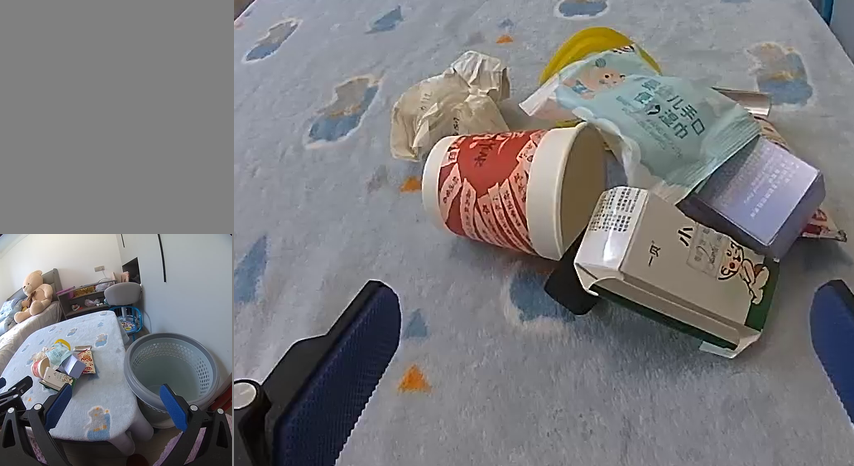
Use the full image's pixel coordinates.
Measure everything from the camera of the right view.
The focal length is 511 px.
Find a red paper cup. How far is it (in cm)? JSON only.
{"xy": [512, 190], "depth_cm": 22.6}
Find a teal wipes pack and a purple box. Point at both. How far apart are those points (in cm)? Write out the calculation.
Teal wipes pack: at (653, 115), depth ≈ 23.3 cm
Purple box: at (760, 193), depth ≈ 22.5 cm
Gap across the image ≈ 6.1 cm
Depth gap = 23.3 - 22.5 = 0.8 cm
Straight-line distance = √(gap across the image² + depth gap²) = √(6.1² + 0.8²) = 6.2 cm
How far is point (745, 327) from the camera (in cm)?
21.4
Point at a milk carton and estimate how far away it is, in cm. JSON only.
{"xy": [677, 268], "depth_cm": 20.6}
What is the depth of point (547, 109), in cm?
26.5
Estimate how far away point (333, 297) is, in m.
0.244
